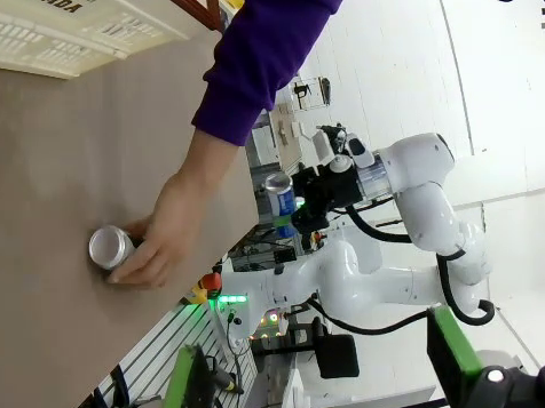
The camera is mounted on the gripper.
(1) Order the spot at pixel [520, 313] and the spot at pixel [87, 281] by distance to the camera: which is closest? Reply in plain English.
Solution: The spot at pixel [87, 281] is closest.
(2) From the camera's point of view, how much farther is the spot at pixel [227, 277] than the green can near [109, 247]? Roughly is fine. Reply in plain English.
Solution: 71cm farther.
(3) Distance of the spot at pixel [476, 196] from the lens? Roughly is fine. Reply in plain English.
Solution: Its depth is about 455cm.
(4) please estimate depth for the spot at pixel [436, 63]
Roughly is fine. Reply in plain English.
Solution: 427cm or so.
(5) Depth-wise, which is further back, the spot at pixel [133, 88] or the spot at pixel [328, 406]? Reply in plain English.
Solution: That would be the spot at pixel [328, 406].
